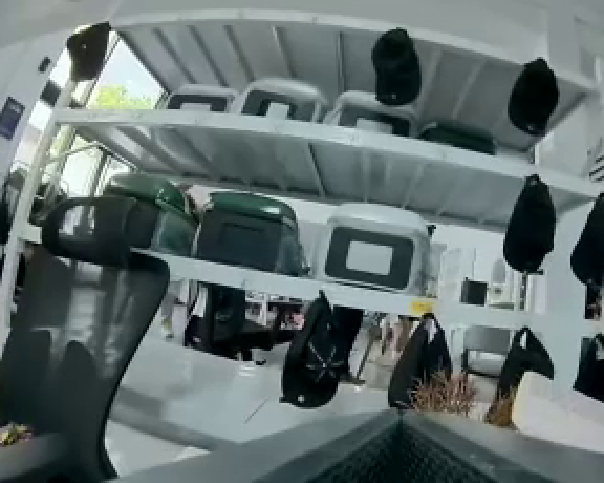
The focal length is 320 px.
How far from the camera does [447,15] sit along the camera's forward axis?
1.448 m

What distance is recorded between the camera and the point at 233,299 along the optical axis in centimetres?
171.6

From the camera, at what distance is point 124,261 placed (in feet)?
2.479

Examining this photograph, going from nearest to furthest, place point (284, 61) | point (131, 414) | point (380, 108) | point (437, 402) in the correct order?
point (437, 402) < point (131, 414) < point (380, 108) < point (284, 61)

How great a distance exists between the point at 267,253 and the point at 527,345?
752 millimetres

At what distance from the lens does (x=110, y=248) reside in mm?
764

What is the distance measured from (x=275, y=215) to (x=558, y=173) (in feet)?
2.784

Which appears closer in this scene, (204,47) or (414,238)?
(414,238)

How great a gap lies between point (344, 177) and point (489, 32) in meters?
1.297

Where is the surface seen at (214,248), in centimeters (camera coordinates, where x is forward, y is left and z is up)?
(94.8, 25.4, -2.0)

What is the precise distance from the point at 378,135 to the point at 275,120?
0.286 meters

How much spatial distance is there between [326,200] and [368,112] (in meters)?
0.525

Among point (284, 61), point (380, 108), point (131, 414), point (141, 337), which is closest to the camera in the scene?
point (141, 337)

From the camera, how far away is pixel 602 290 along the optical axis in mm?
622

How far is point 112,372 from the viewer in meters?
0.636

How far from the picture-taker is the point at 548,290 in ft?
3.372

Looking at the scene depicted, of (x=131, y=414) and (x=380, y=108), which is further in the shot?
(x=380, y=108)

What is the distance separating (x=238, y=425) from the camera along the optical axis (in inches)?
29.02

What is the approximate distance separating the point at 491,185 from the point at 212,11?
3.698ft

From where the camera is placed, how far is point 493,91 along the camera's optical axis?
0.992 meters

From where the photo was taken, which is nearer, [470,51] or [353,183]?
[470,51]

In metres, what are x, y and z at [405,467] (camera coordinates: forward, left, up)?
(0.089, -0.031, -0.077)

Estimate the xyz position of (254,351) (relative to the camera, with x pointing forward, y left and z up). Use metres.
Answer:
(1.781, 0.283, -0.618)
